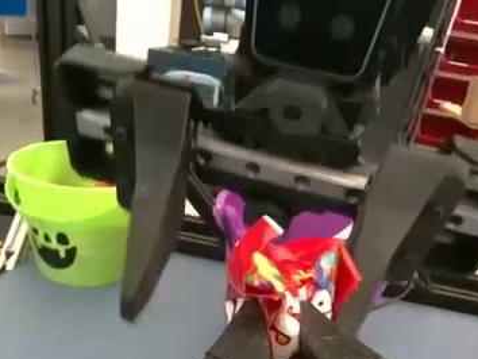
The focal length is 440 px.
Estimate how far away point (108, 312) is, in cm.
42.0
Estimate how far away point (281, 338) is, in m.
0.090
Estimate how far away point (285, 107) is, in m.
0.168
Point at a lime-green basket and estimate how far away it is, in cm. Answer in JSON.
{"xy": [77, 220], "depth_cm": 39.5}
